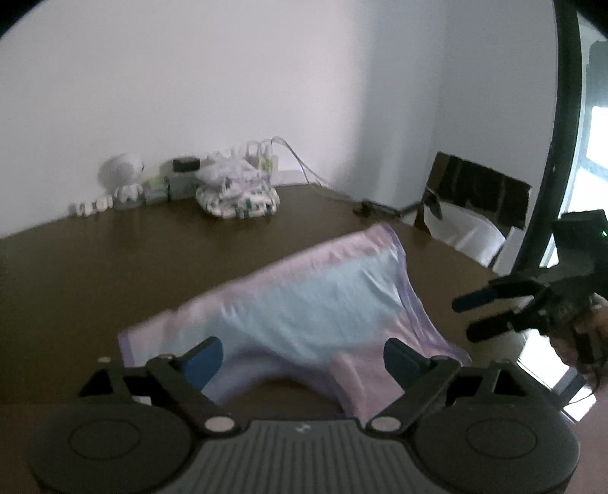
From the camera's point of view, which is nearer: the dark brown table near 113,274 or point 470,359?
=> point 470,359
Say which is nearer to the lens: point 462,259 or the chair near 474,198.
=> point 462,259
Guess how far point 410,343 is from the lens.
=> approximately 11.5 inches
How far would I have to move to get from point 186,185 to point 474,115 in a straight line?
=> approximately 47.2 inches
Which sits further from the lens, point 474,115 or point 114,85?
=> point 474,115
